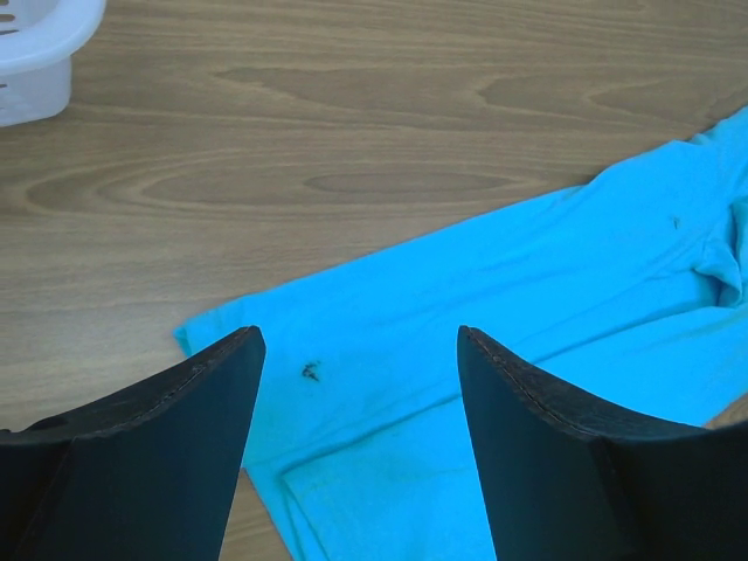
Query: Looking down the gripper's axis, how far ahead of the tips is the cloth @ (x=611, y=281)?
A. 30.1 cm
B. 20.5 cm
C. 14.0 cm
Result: C
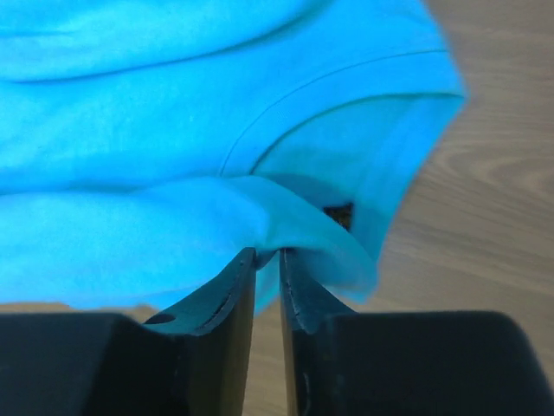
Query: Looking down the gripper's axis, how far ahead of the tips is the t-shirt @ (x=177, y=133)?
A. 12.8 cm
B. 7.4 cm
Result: B
